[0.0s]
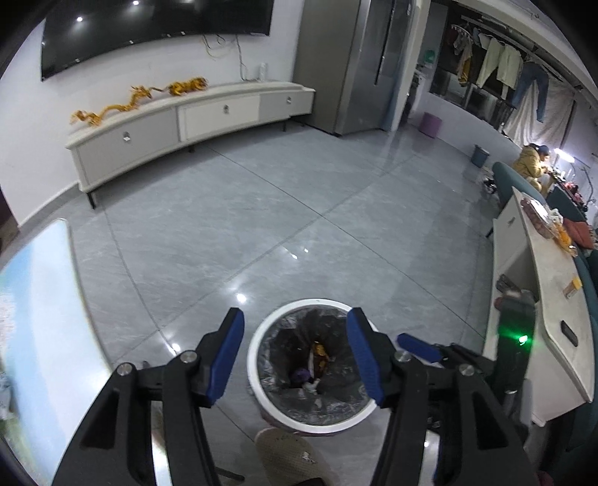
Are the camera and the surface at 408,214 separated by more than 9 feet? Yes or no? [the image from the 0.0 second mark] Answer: No.
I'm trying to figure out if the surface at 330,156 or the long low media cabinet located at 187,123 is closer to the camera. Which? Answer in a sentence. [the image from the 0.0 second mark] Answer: The closer one is the long low media cabinet located at 187,123.
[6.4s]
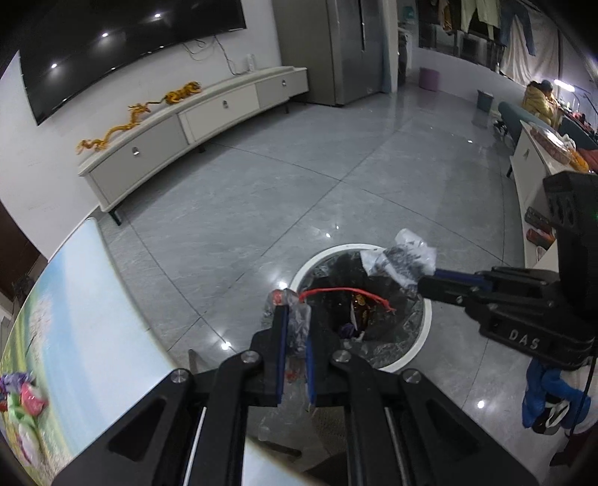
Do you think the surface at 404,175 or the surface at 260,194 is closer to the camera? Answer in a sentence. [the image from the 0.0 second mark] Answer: That would be the surface at 260,194.
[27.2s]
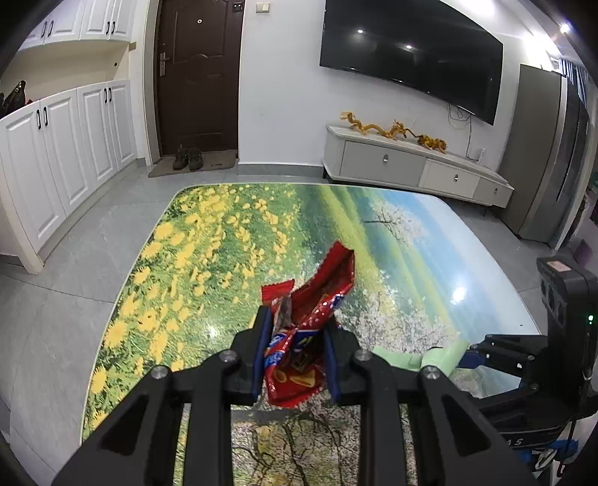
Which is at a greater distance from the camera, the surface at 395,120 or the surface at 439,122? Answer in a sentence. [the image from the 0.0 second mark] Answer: The surface at 439,122, it's more distant.
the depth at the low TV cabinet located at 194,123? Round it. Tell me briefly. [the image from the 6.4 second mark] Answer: 4 feet, roughly.
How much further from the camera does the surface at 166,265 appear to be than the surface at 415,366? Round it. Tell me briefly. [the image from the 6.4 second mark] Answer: Looks like 1 foot.
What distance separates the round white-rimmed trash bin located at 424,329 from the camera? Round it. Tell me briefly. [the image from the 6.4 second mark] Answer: Approximately 1 foot.
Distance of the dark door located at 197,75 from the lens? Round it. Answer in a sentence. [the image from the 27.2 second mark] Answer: The dark door located at 197,75 sits about 5 feet away.
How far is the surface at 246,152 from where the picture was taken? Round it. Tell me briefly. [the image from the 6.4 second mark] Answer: Close to 4 feet.
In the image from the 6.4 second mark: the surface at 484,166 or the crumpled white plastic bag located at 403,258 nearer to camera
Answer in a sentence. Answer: Pretty sure it's the crumpled white plastic bag located at 403,258.
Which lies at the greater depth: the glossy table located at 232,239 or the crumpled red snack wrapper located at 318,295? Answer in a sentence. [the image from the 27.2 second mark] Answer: The glossy table, it's more distant.
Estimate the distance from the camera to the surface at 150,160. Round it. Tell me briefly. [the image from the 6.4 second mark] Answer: About 3 feet.
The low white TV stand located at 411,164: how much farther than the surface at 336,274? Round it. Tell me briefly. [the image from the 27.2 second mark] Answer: 4 feet behind.
